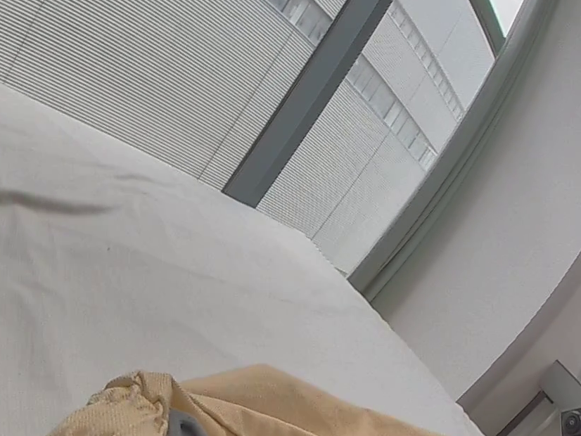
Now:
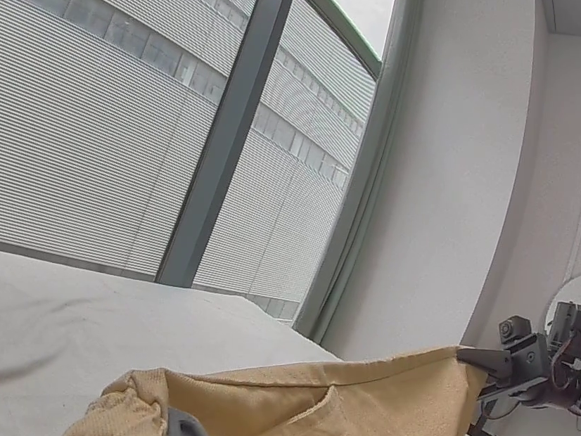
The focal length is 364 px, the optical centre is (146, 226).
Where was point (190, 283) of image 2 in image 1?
[255, 204]
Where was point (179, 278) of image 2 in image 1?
[245, 196]
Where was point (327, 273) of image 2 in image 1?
[394, 238]
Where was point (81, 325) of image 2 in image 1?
[142, 197]
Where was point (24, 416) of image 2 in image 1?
[65, 245]
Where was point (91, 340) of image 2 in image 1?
[148, 210]
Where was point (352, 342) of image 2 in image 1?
[397, 316]
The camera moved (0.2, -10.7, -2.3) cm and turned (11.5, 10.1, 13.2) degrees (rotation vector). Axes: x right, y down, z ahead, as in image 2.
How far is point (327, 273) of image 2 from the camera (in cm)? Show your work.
In image 1: (394, 238)
Lens distortion: too large to triangulate
Estimated depth ≈ 193.2 cm
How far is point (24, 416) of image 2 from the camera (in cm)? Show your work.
In image 1: (65, 245)
Lens distortion: too large to triangulate
Estimated depth ≈ 42.6 cm
